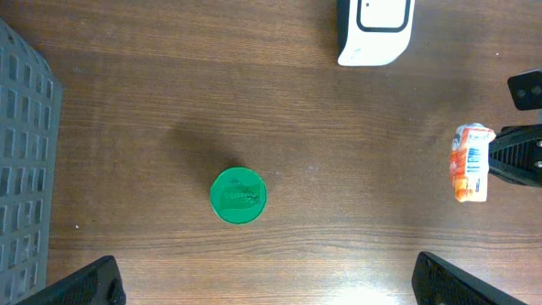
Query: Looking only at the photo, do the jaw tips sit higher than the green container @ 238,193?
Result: no
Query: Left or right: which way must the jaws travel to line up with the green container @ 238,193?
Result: left
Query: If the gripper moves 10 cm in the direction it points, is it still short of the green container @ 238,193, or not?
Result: yes
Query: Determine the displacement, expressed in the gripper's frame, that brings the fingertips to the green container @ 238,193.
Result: 3.5 cm left, then 10.6 cm down, then 22.0 cm forward
